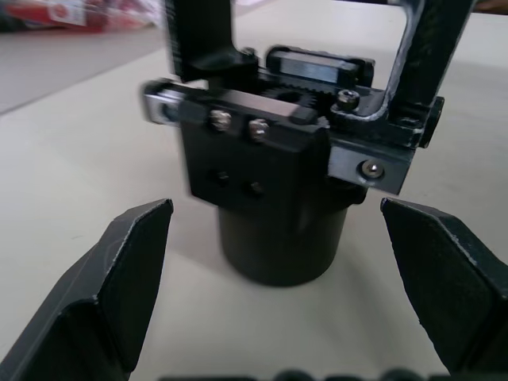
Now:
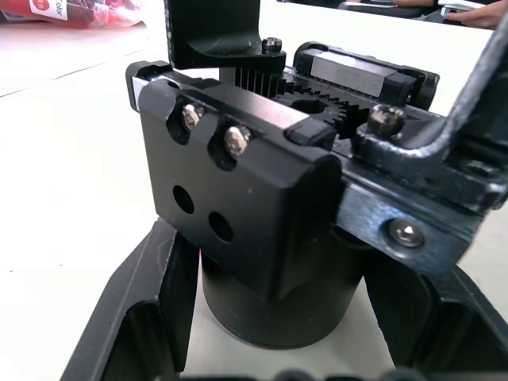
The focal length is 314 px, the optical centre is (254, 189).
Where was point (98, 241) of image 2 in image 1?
hidden
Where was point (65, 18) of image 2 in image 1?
[82, 24]
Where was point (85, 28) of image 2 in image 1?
[101, 32]
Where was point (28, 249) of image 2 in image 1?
[80, 223]
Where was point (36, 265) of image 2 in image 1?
[88, 235]
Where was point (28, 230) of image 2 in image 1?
[77, 209]
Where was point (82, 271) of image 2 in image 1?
hidden
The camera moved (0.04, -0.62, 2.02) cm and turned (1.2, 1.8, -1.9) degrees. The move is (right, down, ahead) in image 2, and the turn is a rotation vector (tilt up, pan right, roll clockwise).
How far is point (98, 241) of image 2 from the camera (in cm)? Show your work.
Match in image 1: hidden, so can't triangulate
Estimated depth ≈ 10.8 cm
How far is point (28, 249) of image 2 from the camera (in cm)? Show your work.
Match in image 1: (80, 223)
Lens distortion: small
With the camera's turn undone = (80, 223) rotated by (-1.2, -1.8, 1.9) degrees = (65, 224)
Shift in x = 65 - 28 = 37 px
Pixels from centre = 65 - 254 = -189 px
Depth = (focal length × move right - pixels from centre × move ahead) / shift = (314 × 0.04 - (-189) × 2.02) / 37 = (12.56 - (-381.78)) / 37 = 394.34 / 37 = 10.7 cm
